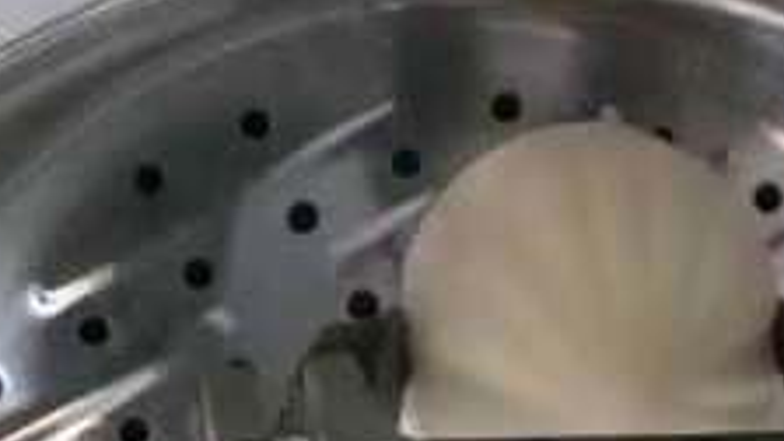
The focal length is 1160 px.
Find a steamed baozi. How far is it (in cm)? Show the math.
Pixel: (593, 281)
Opposite edges: (400, 281), (774, 270)
Apparent size = √((774 − 400)² + (281 − 270)²) = 374 px
Real size ≈ 7.8 cm
Depth = focal length × real size ÷ apparent size = 1160 × 7.8 ÷ 374 = 24.2 cm
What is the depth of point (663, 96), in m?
0.258
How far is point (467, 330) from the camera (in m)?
0.236
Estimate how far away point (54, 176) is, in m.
0.234
